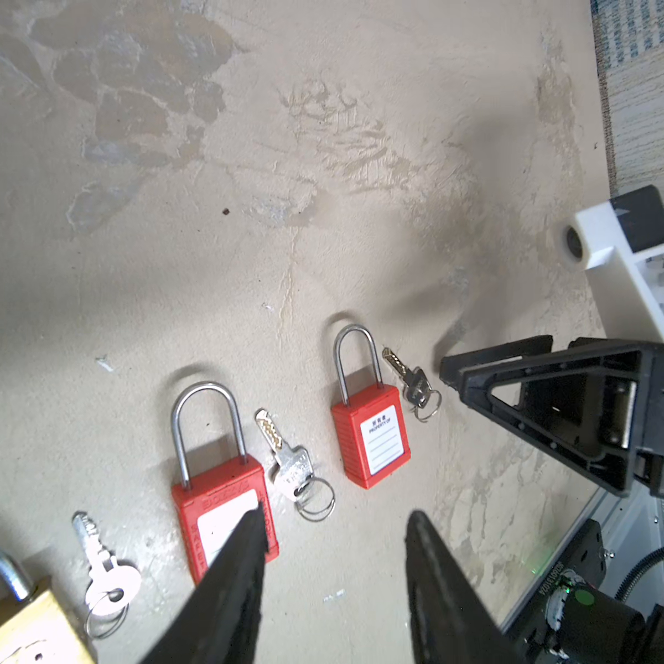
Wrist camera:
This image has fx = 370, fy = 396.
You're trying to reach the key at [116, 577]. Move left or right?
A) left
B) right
A
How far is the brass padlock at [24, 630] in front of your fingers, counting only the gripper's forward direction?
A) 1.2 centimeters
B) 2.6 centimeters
A
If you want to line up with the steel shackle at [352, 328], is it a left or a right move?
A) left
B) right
B
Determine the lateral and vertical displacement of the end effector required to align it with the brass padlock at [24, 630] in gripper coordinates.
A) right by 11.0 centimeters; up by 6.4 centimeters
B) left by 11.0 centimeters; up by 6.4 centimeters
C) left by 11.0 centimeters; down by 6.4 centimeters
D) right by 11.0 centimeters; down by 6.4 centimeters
C
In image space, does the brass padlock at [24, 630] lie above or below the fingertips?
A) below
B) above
A
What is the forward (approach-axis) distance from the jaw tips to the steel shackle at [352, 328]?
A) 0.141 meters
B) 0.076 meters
A
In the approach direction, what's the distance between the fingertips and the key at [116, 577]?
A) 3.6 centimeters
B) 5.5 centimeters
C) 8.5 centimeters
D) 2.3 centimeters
A
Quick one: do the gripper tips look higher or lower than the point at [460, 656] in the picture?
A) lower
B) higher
B
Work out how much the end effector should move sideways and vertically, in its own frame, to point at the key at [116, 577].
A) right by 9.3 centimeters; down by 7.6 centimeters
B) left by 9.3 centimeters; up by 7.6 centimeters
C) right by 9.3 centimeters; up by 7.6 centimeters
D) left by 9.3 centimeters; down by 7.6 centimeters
D
